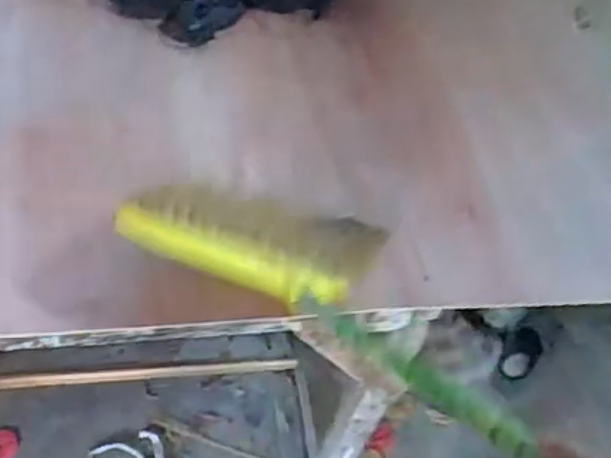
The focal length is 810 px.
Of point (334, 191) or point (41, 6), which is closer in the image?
point (334, 191)

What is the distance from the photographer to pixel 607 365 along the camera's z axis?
1884 mm

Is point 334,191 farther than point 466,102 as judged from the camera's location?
No

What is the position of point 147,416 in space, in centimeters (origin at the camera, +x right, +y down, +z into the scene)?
(-33.0, 39.2, 163.5)

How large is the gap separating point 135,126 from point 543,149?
1.730 ft

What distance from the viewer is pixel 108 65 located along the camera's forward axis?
1130 mm

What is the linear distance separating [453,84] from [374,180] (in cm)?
23.6

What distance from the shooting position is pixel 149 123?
106.4 centimetres

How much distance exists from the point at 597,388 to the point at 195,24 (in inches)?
48.56

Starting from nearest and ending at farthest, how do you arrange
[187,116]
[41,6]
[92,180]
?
[92,180]
[187,116]
[41,6]

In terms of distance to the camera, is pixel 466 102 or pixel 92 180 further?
pixel 466 102

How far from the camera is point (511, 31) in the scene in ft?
4.288

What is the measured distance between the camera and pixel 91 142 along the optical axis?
1.023 metres

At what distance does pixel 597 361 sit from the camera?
1881 mm

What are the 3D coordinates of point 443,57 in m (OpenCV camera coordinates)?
(0.193, -0.248, 1.255)

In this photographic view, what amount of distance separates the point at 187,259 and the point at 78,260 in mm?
218

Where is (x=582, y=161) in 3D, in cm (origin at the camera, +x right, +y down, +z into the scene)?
(33.8, -8.0, 109.1)

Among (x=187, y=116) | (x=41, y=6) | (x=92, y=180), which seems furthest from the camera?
(x=41, y=6)

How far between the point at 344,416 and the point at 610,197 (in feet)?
1.494

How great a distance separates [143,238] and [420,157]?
0.439 m

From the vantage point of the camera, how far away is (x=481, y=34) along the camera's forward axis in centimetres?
130.4

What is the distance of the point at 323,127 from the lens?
1098 millimetres

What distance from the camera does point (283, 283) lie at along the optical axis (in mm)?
744
